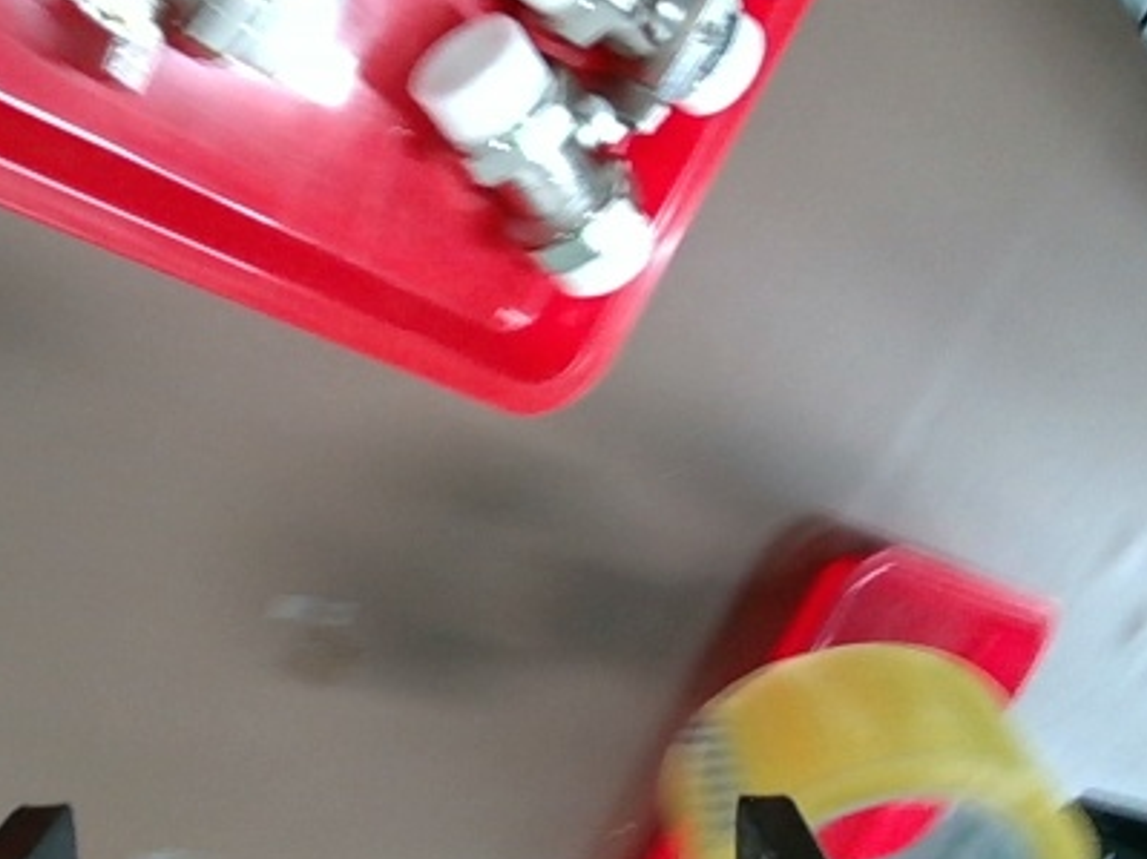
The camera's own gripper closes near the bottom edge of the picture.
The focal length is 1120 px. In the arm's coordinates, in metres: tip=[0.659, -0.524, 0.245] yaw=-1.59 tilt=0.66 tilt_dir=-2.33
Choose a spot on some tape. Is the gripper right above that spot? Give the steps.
Tape: pixel (849, 731)
Where the gripper would land: (54, 269)
Gap right in the image ≈ 0.159 m
Gap up in the image ≈ -0.109 m
Image right, in the arm's axes = (cos(yaw), sin(yaw)) = (cos(-1.59), sin(-1.59)) = (-0.019, -1.000)
Image up, in the arm's axes = (-sin(yaw), cos(yaw)) = (1.000, -0.019)
Move = gap right · image right + gap up · image up = 0.159 · (-0.019, -1.000) + (-0.109) · (1.000, -0.019) = (-0.112, -0.157) m
Goal = tip + move = (0.659, -0.524) + (-0.112, -0.157) = (0.547, -0.681) m
Length of the move = √((-0.112)² + (-0.157)²) = 0.193 m
Lined up (within 0.02 m)? 0.193 ≥ 0.02, so no
